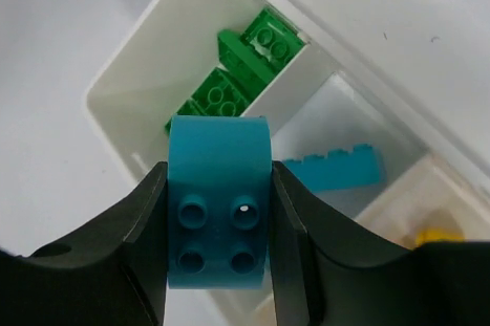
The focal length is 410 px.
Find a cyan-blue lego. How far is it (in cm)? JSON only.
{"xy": [220, 165], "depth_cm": 12.7}
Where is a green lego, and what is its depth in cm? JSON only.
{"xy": [274, 39], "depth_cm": 31.1}
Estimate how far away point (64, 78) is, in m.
0.438
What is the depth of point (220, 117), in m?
0.143
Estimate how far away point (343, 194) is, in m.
0.279
